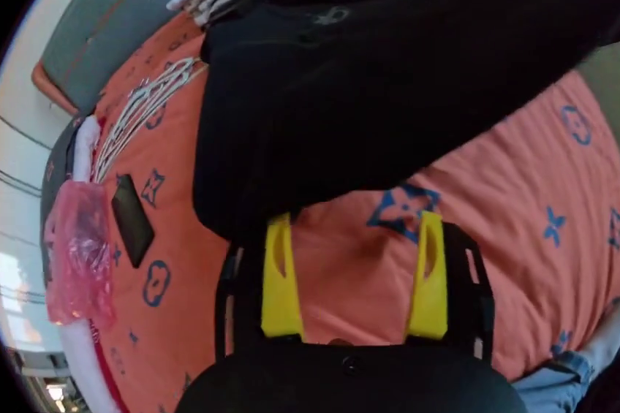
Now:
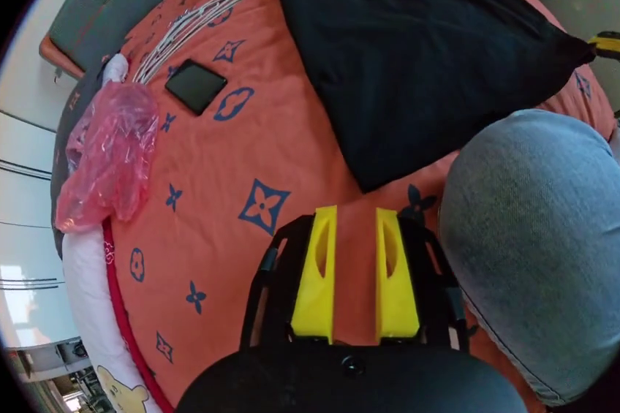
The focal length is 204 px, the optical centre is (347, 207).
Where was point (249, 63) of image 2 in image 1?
[168, 222]
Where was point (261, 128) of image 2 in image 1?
[183, 328]
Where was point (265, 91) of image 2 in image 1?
[180, 281]
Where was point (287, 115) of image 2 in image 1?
[202, 327]
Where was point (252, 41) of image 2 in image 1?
[172, 181]
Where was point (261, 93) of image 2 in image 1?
[178, 282]
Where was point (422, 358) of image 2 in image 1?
on the gripper
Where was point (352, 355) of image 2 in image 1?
on the gripper
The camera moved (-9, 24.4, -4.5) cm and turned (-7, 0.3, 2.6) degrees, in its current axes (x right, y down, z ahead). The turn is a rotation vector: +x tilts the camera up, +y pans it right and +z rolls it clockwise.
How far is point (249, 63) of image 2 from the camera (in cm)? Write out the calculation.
Same point in image 1: (168, 222)
Lens distortion: too large to triangulate
Depth ≈ 26.8 cm
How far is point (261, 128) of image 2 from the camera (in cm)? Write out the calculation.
Same point in image 1: (183, 328)
Lens distortion: too large to triangulate
Depth ≈ 24.3 cm
